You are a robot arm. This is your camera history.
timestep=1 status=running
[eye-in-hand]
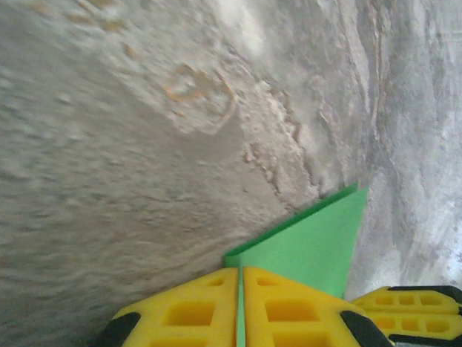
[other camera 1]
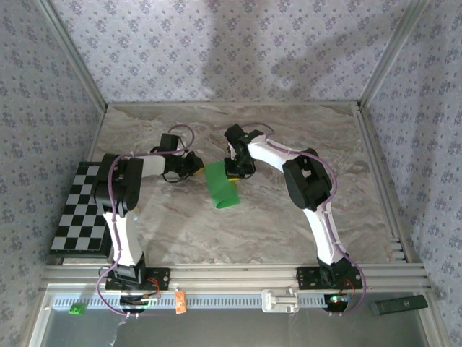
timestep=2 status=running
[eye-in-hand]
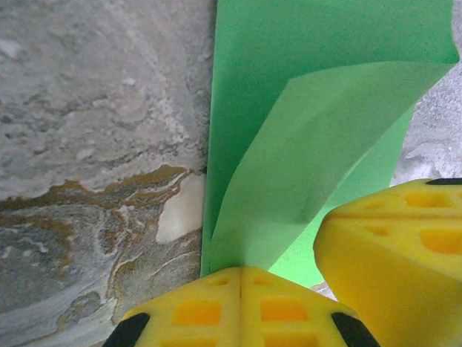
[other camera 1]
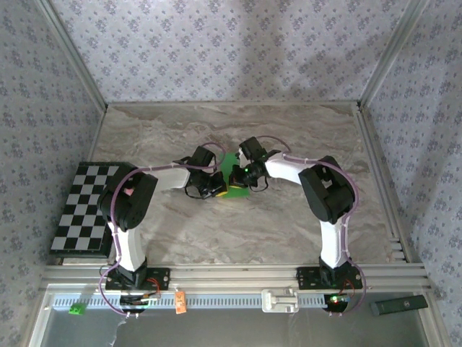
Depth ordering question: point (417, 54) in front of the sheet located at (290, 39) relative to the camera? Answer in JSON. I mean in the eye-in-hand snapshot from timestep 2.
{"value": false}
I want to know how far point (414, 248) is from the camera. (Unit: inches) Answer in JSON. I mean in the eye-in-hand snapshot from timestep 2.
{"value_in": 2.4}
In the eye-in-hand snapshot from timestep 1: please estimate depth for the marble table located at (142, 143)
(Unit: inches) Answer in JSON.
{"value_in": 2.5}
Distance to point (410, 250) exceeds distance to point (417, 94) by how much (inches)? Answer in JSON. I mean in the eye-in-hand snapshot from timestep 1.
{"value_in": 3.6}
